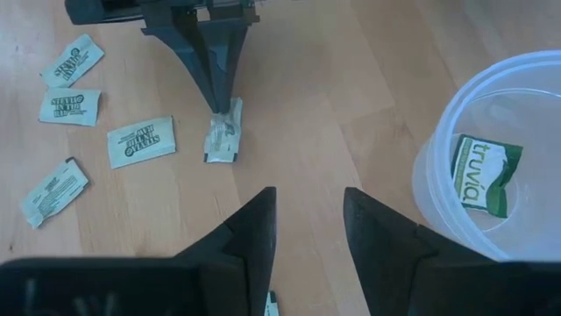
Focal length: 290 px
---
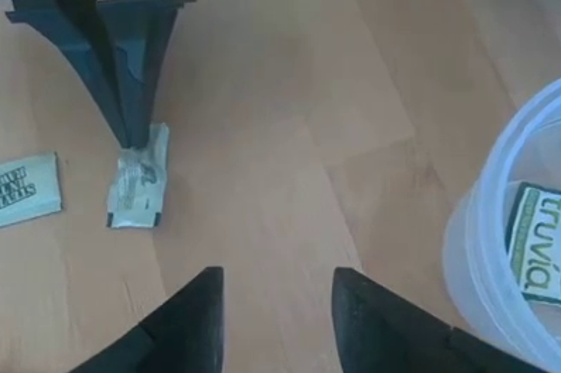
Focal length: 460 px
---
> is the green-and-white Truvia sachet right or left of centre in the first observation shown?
Right.
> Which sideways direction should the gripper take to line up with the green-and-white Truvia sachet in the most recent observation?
Right.
